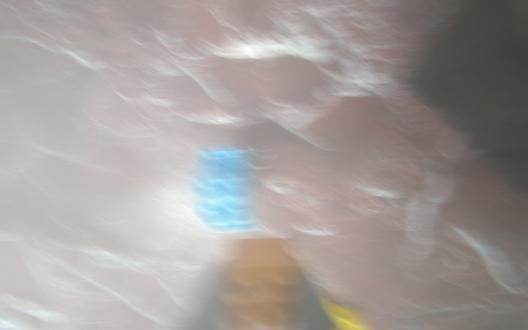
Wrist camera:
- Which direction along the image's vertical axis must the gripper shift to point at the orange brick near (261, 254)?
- Shift up, then it points at the orange brick near (261, 254).
